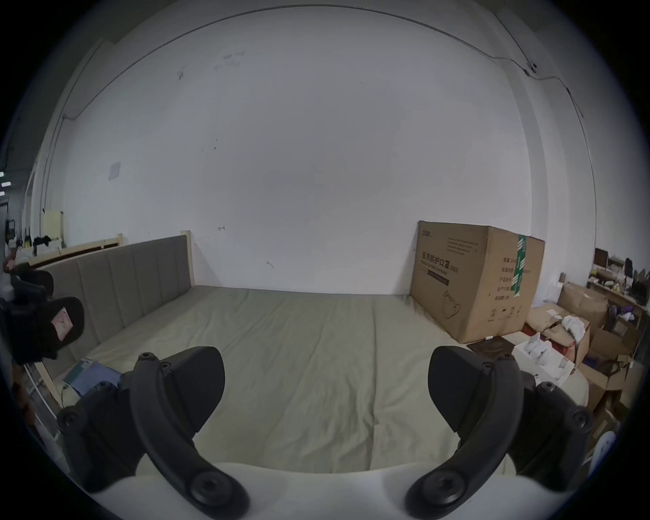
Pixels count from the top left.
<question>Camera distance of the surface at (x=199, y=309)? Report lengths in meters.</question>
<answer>0.82 m</answer>
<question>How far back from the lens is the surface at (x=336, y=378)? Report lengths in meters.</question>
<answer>0.50 m</answer>
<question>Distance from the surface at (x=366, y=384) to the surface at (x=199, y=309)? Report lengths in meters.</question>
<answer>0.83 m</answer>
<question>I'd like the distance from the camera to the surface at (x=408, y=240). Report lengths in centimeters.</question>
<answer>114 cm</answer>
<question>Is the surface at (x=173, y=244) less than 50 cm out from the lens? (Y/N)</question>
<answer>N</answer>
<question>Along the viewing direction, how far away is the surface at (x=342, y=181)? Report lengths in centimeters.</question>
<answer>107 cm</answer>
